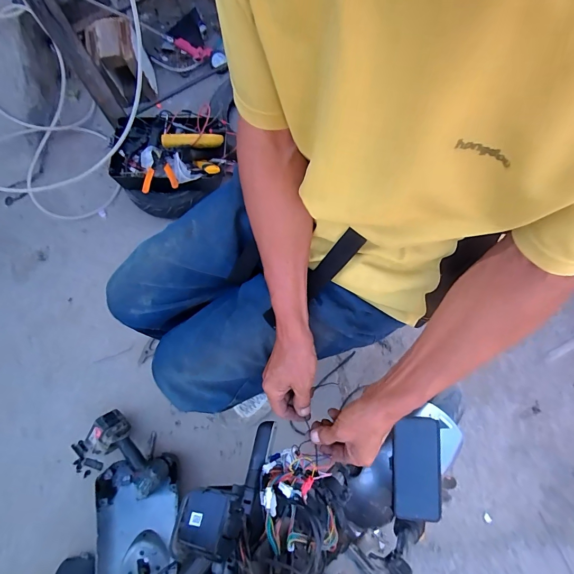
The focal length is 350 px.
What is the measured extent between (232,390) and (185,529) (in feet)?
0.645

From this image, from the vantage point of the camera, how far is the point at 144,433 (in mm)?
978

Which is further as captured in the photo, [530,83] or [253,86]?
[253,86]

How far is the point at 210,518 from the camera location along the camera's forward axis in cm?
48.6

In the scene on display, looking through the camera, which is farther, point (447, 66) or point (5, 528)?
point (5, 528)

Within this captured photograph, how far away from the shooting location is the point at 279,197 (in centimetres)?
41.9

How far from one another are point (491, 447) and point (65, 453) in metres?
1.165

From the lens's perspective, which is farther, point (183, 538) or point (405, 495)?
point (405, 495)

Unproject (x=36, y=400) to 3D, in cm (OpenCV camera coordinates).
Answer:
(-71.5, 32.3, 99.6)

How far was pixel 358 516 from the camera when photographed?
2.175 feet

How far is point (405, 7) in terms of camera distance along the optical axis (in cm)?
18.7

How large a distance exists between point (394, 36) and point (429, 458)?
24.78 inches

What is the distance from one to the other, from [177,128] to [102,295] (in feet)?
1.849

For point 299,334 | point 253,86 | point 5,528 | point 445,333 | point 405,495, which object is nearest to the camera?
point 253,86

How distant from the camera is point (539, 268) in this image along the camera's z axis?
1.120 ft

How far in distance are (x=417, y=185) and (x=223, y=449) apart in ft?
2.991

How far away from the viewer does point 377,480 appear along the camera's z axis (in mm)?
684

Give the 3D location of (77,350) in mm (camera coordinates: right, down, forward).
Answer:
(-624, 188, 1039)

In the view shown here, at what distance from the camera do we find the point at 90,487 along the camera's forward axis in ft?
3.116

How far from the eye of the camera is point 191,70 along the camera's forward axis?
1231mm

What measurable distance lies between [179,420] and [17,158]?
973 mm

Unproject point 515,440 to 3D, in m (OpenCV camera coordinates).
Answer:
(0.622, 0.416, 0.950)

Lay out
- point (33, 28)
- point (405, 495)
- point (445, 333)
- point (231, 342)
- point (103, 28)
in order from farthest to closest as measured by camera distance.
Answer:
point (33, 28)
point (103, 28)
point (405, 495)
point (231, 342)
point (445, 333)
